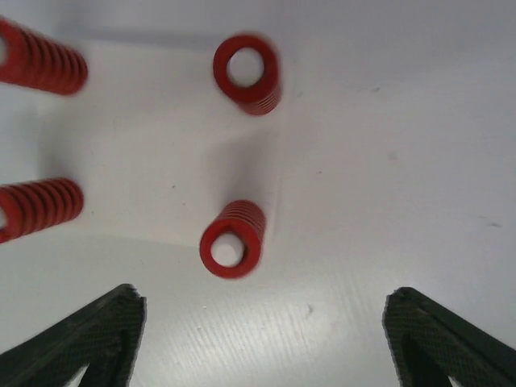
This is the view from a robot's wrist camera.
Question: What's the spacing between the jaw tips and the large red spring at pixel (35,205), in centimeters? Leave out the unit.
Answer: 14.2

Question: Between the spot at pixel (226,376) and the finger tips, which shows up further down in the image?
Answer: the spot at pixel (226,376)

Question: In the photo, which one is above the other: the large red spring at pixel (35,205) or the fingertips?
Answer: the large red spring at pixel (35,205)

